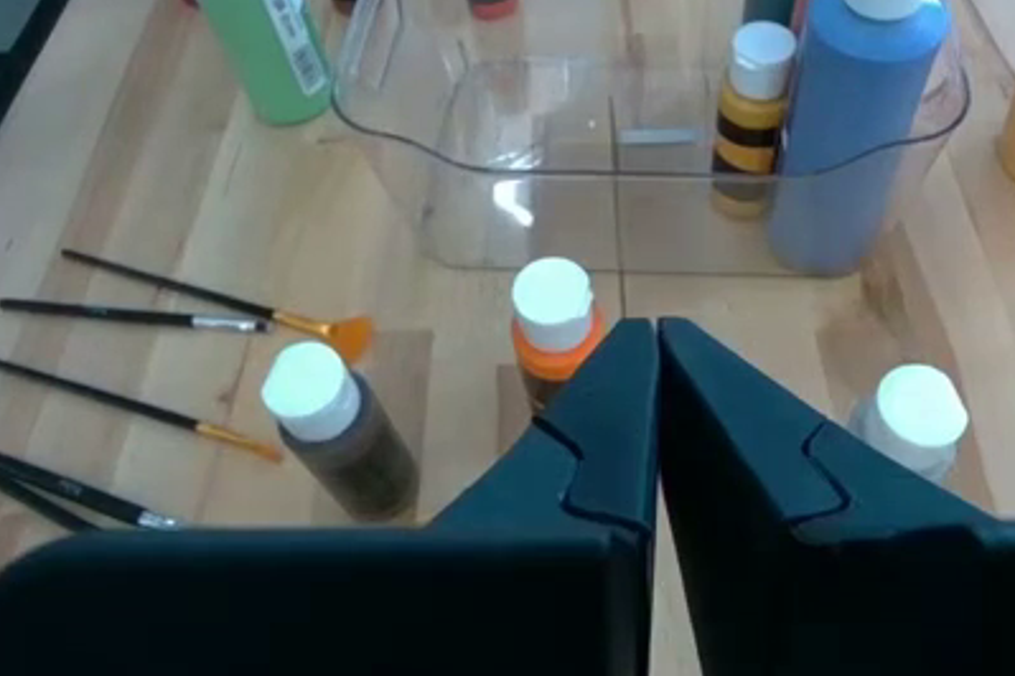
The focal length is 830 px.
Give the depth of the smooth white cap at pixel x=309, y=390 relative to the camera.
about 26.2 centimetres

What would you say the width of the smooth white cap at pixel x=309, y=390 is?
about 3.1 centimetres

